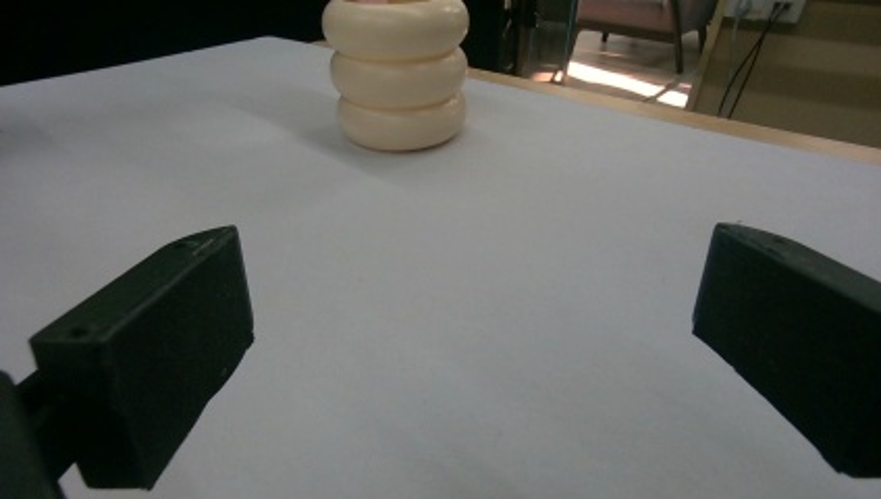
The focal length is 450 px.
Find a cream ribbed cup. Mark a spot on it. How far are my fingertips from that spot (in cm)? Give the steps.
Where the fingertips would meet: at (475, 275), depth ≈ 11.2 cm
Cream ribbed cup: at (397, 71), depth ≈ 30.2 cm
Forward = object depth − fingertip depth = 30.2 − 11.2 = 19.0 cm
Right of the fingertips ≈ -3.7 cm
Down from the fingertips ≈ -12.5 cm
Distance = √(forward² + right² + down²) = √(19.0² + (-3.7)² + (-12.5)²) = 23.0 cm
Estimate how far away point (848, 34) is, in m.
1.11
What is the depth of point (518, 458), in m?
0.15
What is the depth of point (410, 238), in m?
0.25
